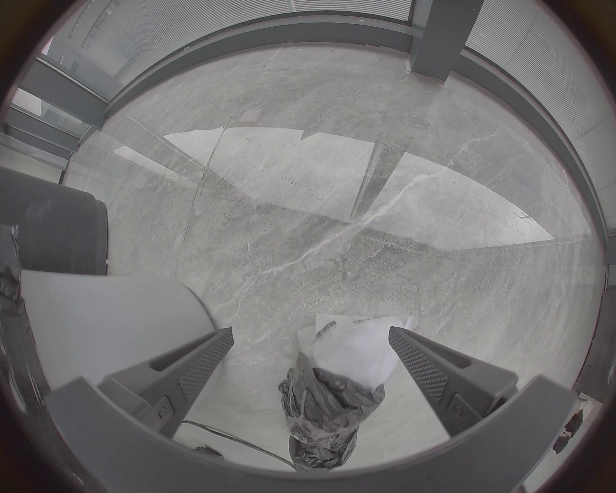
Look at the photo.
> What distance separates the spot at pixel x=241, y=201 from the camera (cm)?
19.1 cm
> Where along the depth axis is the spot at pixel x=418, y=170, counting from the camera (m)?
0.163 m
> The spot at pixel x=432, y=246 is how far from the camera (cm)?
15.6 cm
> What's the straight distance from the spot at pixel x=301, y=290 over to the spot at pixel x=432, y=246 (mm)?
152 mm
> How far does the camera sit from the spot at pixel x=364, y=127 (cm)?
17.6 cm
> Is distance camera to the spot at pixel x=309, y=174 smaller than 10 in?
Yep
